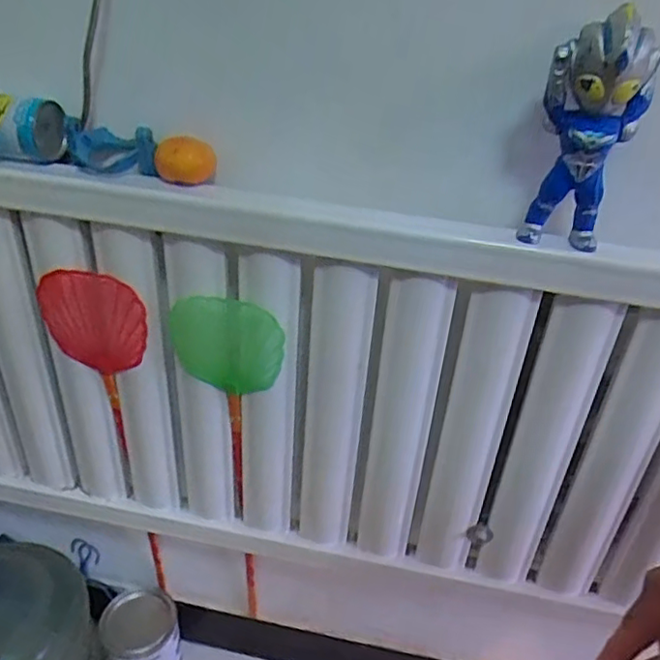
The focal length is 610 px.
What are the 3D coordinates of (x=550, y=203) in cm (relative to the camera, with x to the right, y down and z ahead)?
(20.5, -11.8, 56.9)

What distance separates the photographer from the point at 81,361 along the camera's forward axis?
763mm

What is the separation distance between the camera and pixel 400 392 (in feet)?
2.426

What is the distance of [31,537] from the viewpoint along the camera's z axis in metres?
1.083

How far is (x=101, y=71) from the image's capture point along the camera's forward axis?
68.5 centimetres

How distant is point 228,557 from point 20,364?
0.457 m

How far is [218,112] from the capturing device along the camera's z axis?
2.132 ft

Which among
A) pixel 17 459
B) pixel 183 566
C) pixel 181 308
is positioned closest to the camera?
pixel 181 308

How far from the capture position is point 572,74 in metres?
0.517

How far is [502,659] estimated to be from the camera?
3.370 ft

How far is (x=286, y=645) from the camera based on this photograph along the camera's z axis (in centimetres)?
111.4

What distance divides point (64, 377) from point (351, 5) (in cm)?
61.9

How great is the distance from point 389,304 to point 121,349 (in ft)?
1.082

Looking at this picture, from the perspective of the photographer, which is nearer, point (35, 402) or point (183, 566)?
point (35, 402)

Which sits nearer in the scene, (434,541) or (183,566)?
(434,541)

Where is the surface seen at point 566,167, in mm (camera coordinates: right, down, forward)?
(209, -143, 539)

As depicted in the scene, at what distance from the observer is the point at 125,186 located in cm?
62.0

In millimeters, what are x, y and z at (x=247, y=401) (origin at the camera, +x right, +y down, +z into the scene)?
(-102, 88, 751)

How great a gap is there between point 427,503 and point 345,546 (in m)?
0.134

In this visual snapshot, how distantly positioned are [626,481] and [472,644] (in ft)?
1.501

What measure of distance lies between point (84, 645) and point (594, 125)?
970 millimetres

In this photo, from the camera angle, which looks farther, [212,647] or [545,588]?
[212,647]

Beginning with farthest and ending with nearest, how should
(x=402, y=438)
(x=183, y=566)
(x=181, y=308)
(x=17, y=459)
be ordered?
(x=183, y=566) > (x=17, y=459) > (x=402, y=438) > (x=181, y=308)
